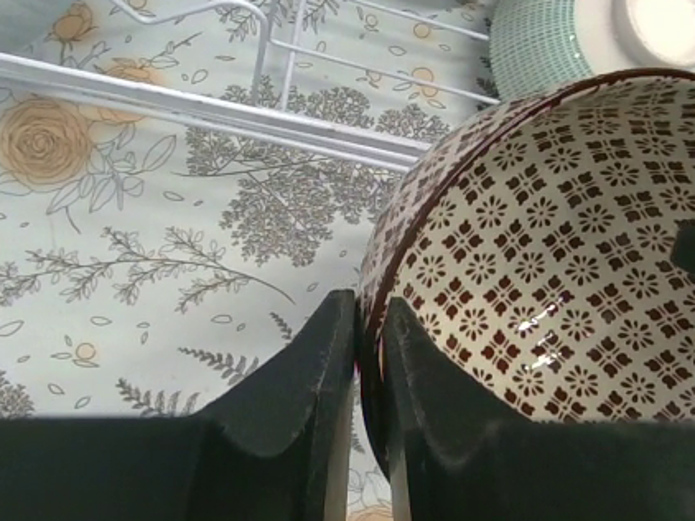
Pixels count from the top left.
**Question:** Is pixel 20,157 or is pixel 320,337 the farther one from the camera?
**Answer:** Pixel 20,157 is the farther one.

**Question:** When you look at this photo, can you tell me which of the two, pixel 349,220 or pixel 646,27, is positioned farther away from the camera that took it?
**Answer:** The more distant is pixel 349,220.

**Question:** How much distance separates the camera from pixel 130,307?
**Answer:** Close to 288 millimetres.

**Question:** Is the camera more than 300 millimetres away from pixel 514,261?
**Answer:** No.

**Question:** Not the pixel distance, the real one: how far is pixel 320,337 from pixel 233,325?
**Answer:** My estimate is 189 millimetres.

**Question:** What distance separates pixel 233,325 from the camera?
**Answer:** Maybe 297 millimetres.

